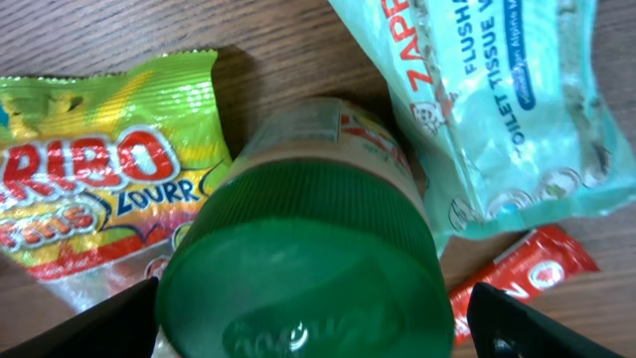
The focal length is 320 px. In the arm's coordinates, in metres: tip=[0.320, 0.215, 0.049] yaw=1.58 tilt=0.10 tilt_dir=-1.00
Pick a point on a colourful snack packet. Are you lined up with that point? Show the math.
Colourful snack packet: pixel (547, 259)
Going straight down, the gripper lands at: (327, 189)
Error right in the image: about 0.105 m
Error up in the image: about -0.029 m
Image right, in the arm's axes = (cos(yaw), sin(yaw)) = (cos(1.58), sin(1.58)) = (-0.009, 1.000)
Image up, in the arm's axes = (-sin(yaw), cos(yaw)) = (-1.000, -0.009)
Move = error right * image right + error up * image up = 0.105 * (-0.009, 1.000) + (-0.029) * (-1.000, -0.009) = (0.028, 0.105) m
Target = tip + move = (0.320, 0.215) + (0.028, 0.105) = (0.348, 0.320) m
Length of the move = sqrt(0.028^2 + 0.105^2) = 0.109 m
Lined up (within 0.02 m)? 0.109 >= 0.02, so no
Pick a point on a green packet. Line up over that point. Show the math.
Green packet: pixel (482, 61)
Going straight down, the gripper lands at: (327, 189)
Error right in the image: about 0.044 m
Error up in the image: about 0.063 m
Image right, in the arm's axes = (cos(yaw), sin(yaw)) = (cos(1.58), sin(1.58)) = (-0.009, 1.000)
Image up, in the arm's axes = (-sin(yaw), cos(yaw)) = (-1.000, -0.009)
Move = error right * image right + error up * image up = 0.044 * (-0.009, 1.000) + 0.063 * (-1.000, -0.009) = (-0.063, 0.043) m
Target = tip + move = (0.320, 0.215) + (-0.063, 0.043) = (0.257, 0.258) m
Length of the move = sqrt((-0.063)^2 + 0.043^2) = 0.076 m
Lined up before moving (within 0.02 m)? 0.076 >= 0.02, so no
